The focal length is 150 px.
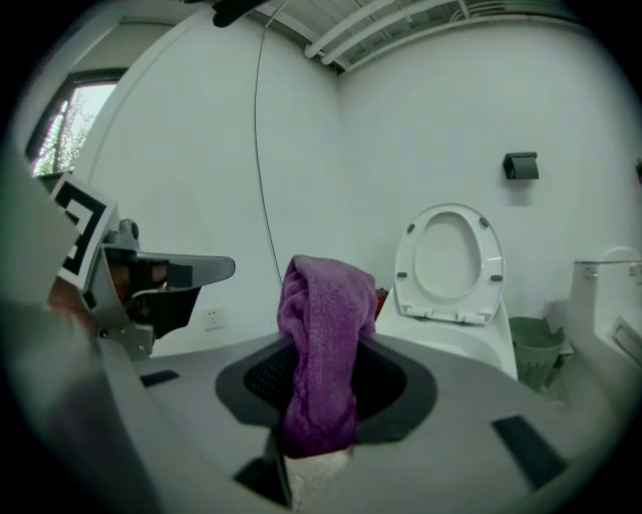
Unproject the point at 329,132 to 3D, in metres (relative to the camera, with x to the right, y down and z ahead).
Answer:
(0.026, -0.959, 0.985)

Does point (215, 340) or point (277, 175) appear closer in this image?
point (215, 340)

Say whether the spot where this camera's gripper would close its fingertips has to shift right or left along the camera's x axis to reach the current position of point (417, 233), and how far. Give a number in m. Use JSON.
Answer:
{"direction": "right", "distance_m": 0.350}

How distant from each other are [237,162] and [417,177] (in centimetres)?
96.2

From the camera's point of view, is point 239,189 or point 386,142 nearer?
point 239,189

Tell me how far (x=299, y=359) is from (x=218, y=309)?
0.615m

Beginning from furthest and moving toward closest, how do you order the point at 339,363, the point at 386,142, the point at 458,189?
the point at 386,142
the point at 458,189
the point at 339,363

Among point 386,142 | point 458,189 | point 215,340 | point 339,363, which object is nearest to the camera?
point 339,363

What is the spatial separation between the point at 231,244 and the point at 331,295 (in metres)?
0.615

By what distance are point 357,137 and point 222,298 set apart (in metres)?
1.389

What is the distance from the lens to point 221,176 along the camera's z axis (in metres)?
0.511

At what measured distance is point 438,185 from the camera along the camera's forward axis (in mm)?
685

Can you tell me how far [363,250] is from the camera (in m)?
1.034

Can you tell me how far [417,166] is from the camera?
75.1 cm

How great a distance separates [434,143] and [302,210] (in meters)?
0.890

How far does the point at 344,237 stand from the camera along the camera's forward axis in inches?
42.65

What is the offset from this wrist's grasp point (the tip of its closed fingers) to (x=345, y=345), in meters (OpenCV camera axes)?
(0.018, 0.000, -0.026)

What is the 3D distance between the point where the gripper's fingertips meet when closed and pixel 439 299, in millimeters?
493

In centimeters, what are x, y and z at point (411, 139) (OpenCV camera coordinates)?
(54.1, -73.7, 74.3)

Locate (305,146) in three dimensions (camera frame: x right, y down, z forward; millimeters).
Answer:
(-130, -686, 825)

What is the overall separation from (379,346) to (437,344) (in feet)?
1.666

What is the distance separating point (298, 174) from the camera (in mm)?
793

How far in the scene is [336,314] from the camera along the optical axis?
86 mm

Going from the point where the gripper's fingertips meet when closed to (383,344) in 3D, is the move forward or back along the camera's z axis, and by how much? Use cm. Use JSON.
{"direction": "back", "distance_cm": 3.0}

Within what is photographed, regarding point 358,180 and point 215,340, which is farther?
point 358,180

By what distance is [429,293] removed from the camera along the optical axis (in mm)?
438

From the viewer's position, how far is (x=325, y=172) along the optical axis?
948 mm
